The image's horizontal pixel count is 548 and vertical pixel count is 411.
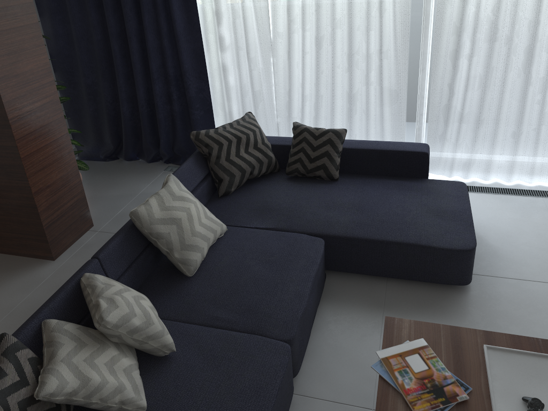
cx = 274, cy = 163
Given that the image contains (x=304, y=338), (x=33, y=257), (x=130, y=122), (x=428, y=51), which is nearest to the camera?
(x=304, y=338)

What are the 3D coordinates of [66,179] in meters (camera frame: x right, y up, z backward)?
(-1.47, -0.12, -3.36)

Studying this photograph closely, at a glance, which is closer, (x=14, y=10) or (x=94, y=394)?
(x=94, y=394)

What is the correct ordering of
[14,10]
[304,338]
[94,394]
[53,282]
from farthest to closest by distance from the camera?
1. [53,282]
2. [14,10]
3. [304,338]
4. [94,394]

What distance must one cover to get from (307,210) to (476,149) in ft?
5.42

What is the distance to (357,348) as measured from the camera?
2406mm

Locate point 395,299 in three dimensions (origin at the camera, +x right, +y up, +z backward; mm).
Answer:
(697, -783, -2708)

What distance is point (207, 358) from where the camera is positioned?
79.5 inches

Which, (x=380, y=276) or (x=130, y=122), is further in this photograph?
(x=130, y=122)

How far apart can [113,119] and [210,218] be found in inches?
93.0

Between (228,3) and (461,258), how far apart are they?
8.84ft

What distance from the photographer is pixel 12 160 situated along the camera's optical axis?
2988mm

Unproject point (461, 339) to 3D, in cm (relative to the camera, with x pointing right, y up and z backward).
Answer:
(79, -74, -198)

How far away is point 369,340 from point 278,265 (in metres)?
0.61

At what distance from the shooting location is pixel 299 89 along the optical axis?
13.4 ft

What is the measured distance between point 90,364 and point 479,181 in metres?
3.26

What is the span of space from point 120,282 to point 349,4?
8.47ft

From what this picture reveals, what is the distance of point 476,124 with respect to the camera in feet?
12.1

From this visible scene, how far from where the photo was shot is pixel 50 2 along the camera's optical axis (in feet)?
14.0

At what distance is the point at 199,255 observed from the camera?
2556 millimetres

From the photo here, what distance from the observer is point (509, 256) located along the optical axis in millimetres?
2990

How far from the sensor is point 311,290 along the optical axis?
96.6 inches

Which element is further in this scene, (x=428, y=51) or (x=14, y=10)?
(x=428, y=51)
